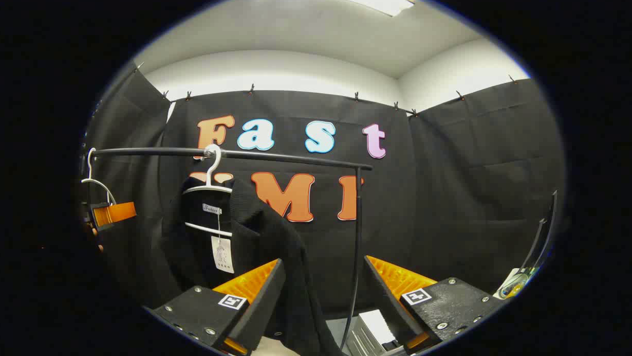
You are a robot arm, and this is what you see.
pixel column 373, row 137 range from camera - 124.4 cm
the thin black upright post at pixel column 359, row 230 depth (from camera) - 52.8 cm
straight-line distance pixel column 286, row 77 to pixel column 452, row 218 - 209.2 cm
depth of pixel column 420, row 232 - 108.0 cm
